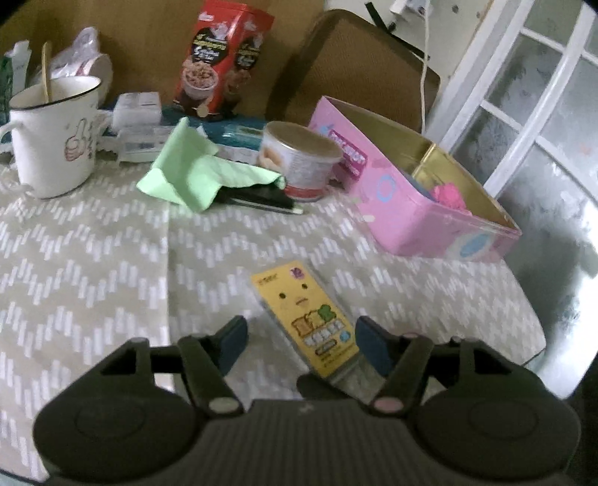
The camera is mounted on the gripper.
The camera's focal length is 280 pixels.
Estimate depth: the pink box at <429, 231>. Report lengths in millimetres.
257 mm

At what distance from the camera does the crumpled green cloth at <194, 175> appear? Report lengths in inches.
8.8 in

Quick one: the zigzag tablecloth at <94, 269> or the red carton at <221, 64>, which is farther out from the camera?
The red carton

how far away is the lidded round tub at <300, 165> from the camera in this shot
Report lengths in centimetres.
24.2 cm

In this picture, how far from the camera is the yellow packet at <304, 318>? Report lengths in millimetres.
173 mm

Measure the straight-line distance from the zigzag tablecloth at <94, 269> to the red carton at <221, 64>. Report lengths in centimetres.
31.8 cm

